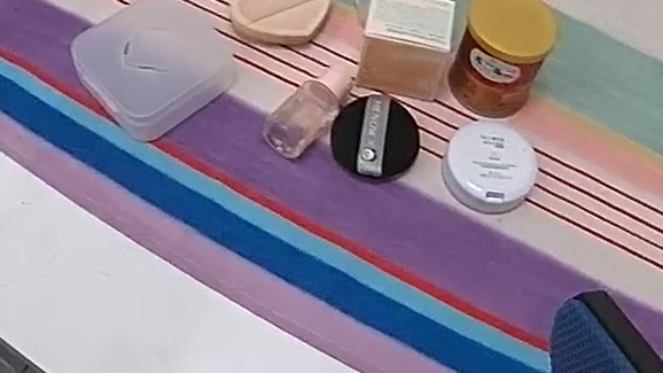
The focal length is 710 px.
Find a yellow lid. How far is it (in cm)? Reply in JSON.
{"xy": [507, 20], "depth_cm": 40.4}
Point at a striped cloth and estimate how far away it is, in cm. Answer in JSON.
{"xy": [423, 294], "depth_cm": 36.3}
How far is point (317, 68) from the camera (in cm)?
45.9
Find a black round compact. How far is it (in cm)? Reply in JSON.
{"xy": [373, 133], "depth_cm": 41.0}
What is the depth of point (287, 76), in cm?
45.5
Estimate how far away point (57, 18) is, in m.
0.485
